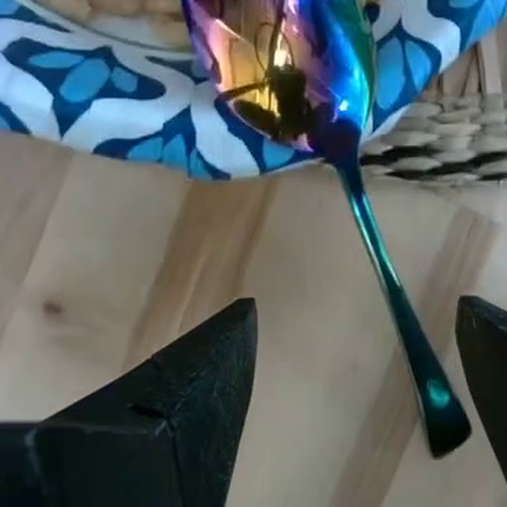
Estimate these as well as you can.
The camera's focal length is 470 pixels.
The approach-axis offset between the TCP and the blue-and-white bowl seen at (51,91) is 0.9 cm.
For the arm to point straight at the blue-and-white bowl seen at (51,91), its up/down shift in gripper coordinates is 5.1 cm up.
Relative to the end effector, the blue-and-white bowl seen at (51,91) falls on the left.
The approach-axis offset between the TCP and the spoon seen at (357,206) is 4.4 cm.
